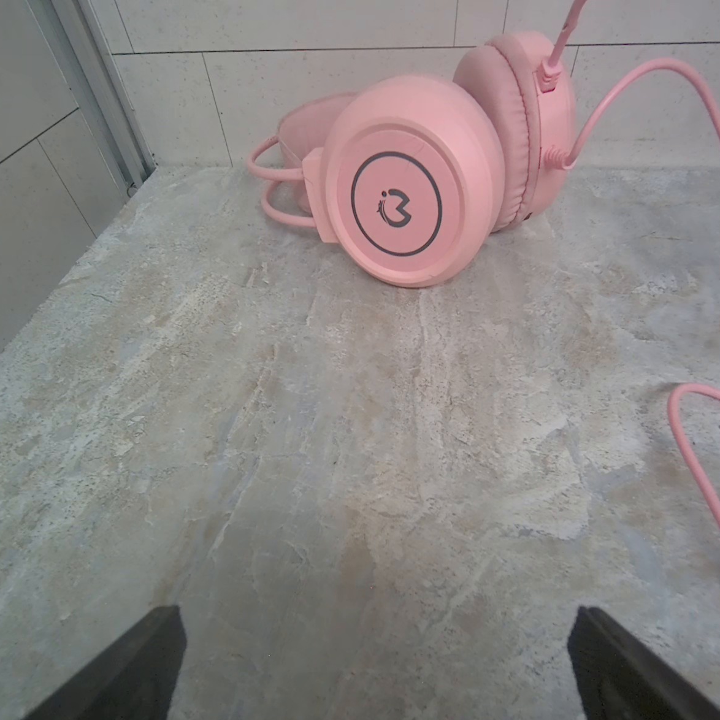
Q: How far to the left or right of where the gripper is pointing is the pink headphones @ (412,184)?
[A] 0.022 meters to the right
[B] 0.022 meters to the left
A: [A]
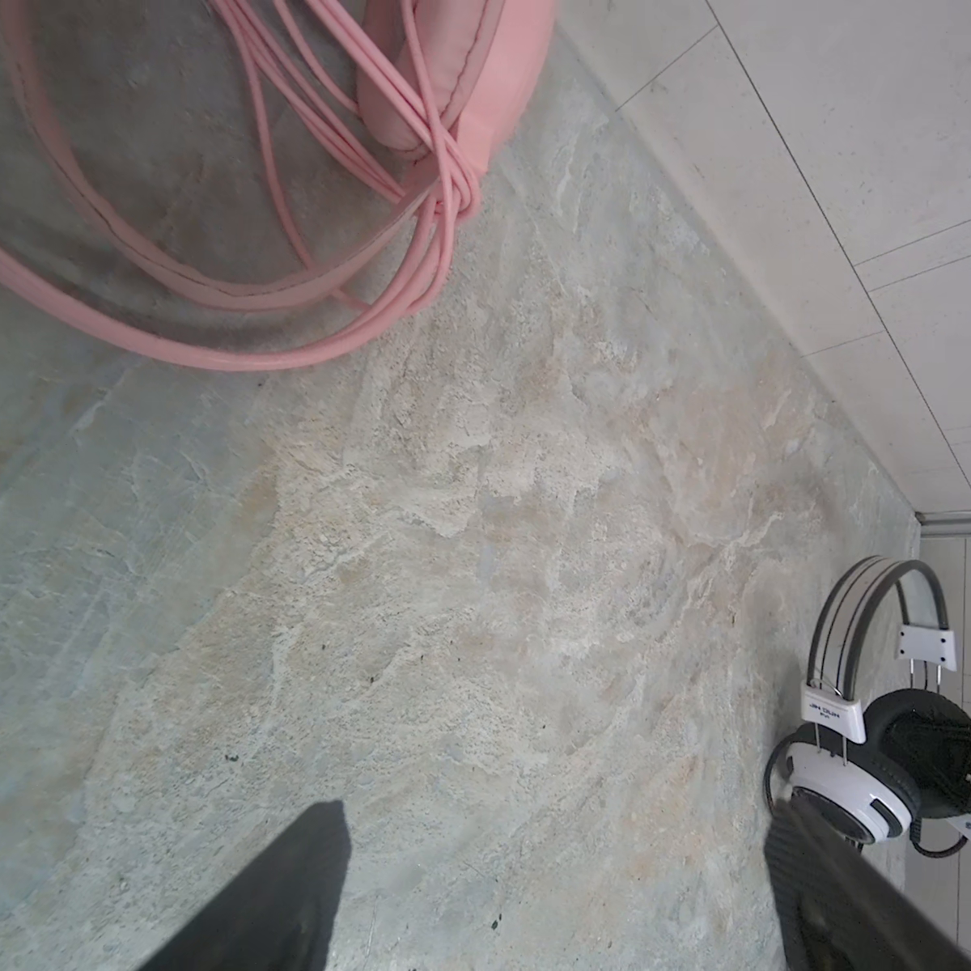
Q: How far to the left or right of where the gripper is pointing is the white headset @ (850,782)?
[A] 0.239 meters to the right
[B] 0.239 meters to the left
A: [A]
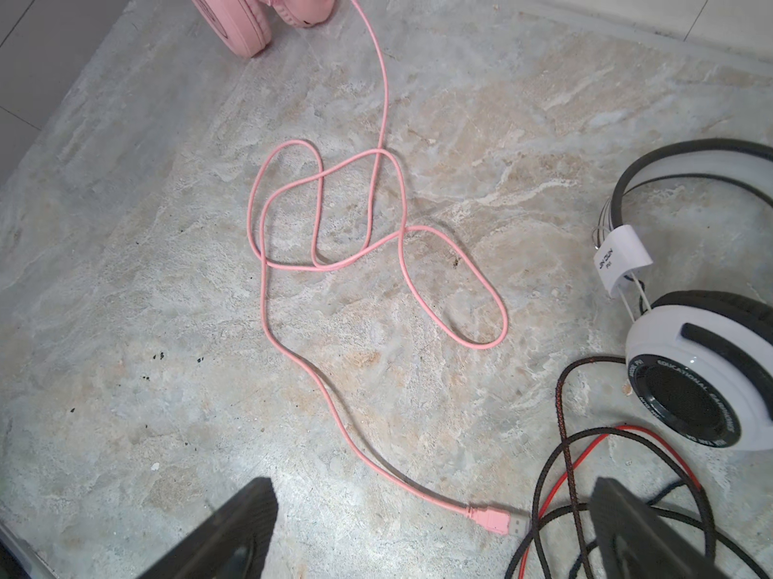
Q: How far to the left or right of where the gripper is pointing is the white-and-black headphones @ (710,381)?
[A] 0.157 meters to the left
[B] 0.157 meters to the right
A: [B]
